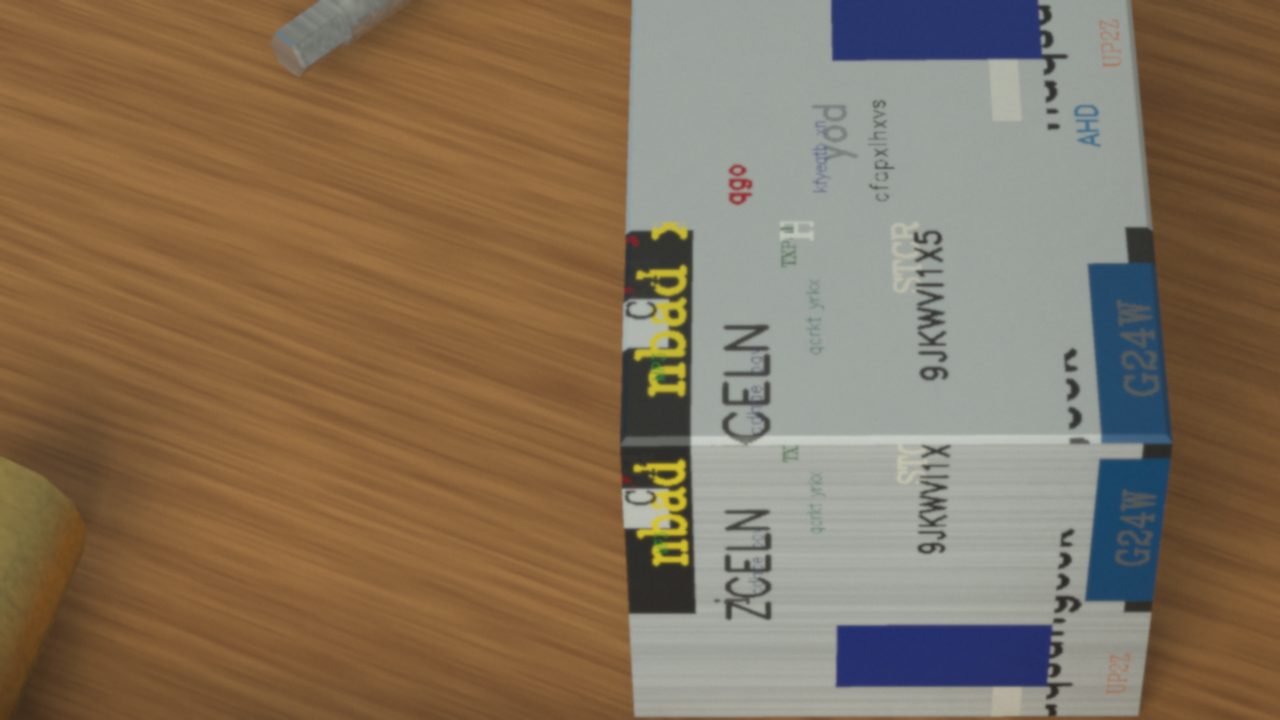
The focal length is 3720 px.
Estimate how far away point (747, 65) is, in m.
0.505
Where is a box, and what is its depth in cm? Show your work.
Position in the image: (889, 360)
Edges: (622, 358), (1164, 358)
Apparent size = 1164 - 622 = 542 px
Physical size: about 6.8 cm
Distance = focal length * physical size / apparent size = 3720 * 6.8 / 542 = 46.7 cm
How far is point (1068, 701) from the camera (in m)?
0.505
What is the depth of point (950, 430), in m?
0.463
